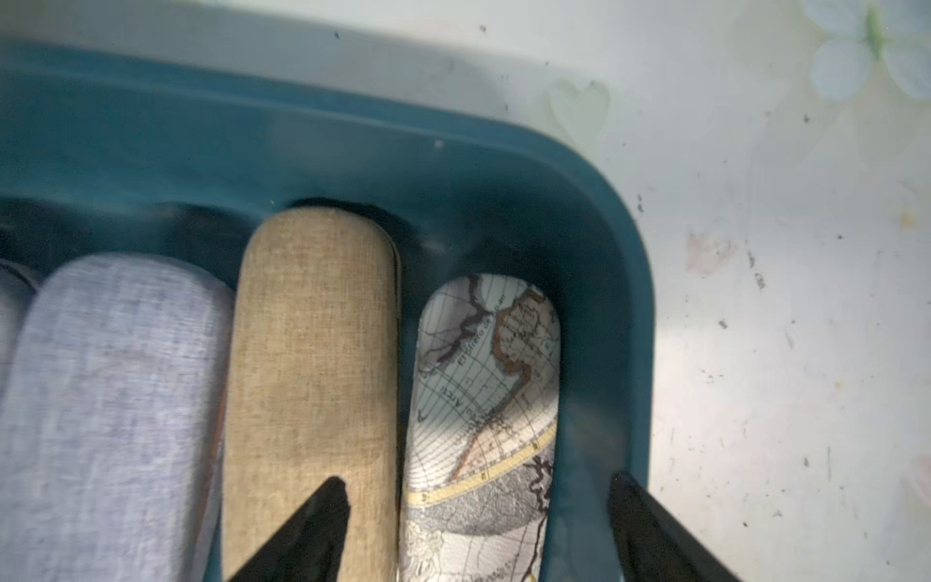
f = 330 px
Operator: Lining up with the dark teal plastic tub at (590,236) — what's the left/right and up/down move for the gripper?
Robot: Approximately 4.2 cm to the right and 5.5 cm up.
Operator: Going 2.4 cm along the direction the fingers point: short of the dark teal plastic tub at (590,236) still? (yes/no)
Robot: Yes
